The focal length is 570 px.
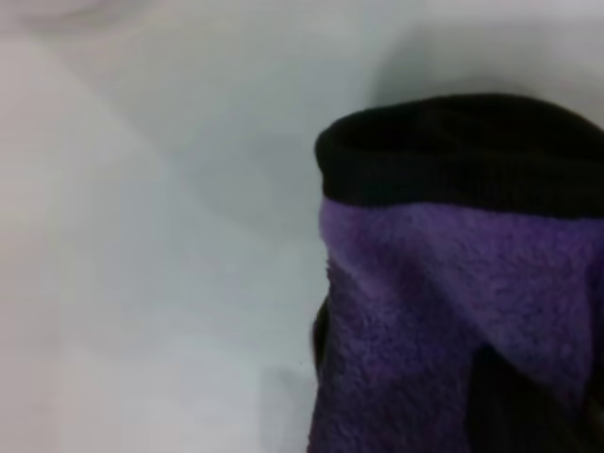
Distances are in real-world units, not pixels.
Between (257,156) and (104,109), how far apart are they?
40mm

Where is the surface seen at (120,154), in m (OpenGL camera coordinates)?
(-0.043, 0.019, -0.139)

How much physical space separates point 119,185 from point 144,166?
1.0cm

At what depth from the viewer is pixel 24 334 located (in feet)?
0.502

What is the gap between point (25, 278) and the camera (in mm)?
150

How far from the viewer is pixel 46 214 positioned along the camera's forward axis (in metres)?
0.146

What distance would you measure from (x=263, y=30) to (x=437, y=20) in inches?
1.42

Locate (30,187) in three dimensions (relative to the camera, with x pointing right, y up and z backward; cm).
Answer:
(-6.7, 1.1, -14.6)

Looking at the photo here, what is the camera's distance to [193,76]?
12.9 cm

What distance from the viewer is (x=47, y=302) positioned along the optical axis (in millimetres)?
150

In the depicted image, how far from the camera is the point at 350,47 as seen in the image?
12.1cm

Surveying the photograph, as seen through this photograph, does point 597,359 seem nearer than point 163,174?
Yes

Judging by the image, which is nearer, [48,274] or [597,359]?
[597,359]

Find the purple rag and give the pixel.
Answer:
(444,311)

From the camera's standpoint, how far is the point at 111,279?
0.477ft

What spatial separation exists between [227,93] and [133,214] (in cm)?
3.8

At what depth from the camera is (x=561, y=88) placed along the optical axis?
0.115 meters

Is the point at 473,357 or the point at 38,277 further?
the point at 38,277
